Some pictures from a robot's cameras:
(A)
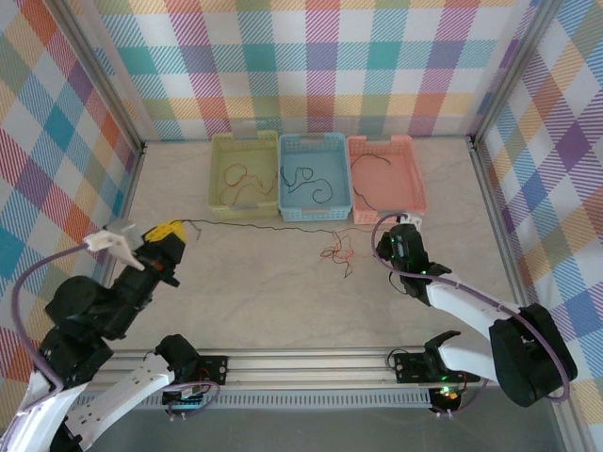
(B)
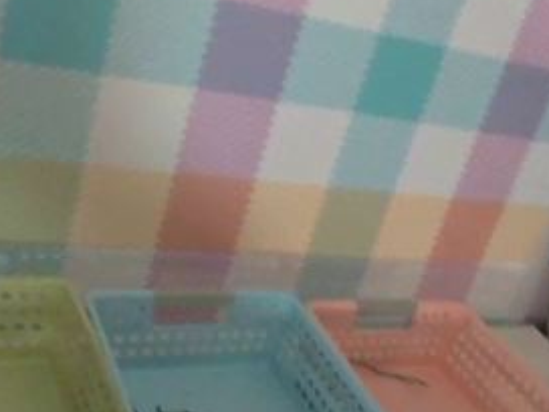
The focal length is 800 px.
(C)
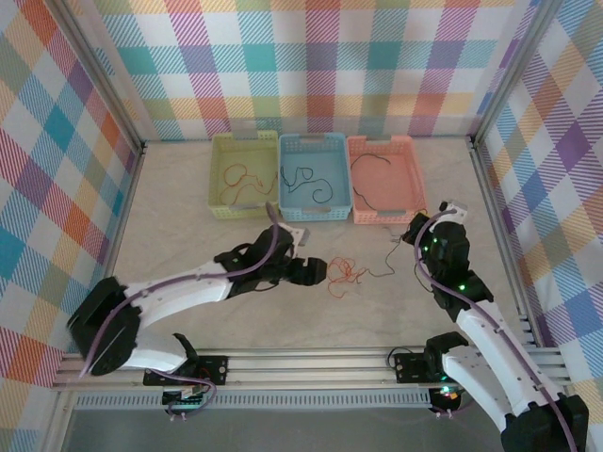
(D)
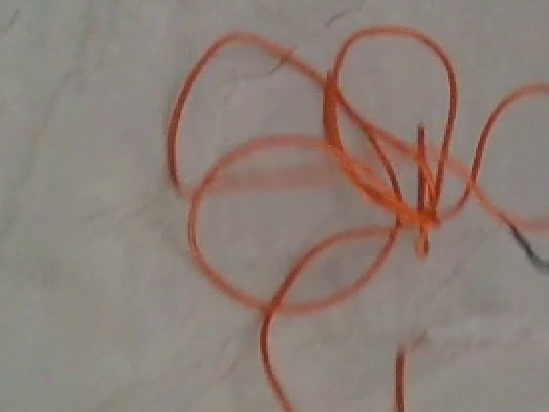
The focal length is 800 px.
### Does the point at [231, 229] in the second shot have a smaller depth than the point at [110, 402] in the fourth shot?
No.

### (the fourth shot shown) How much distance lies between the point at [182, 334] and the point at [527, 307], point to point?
Approximately 4.6 inches.

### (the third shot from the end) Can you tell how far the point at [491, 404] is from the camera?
Approximately 32.4 inches.

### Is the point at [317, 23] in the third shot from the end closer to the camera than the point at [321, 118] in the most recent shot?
No.

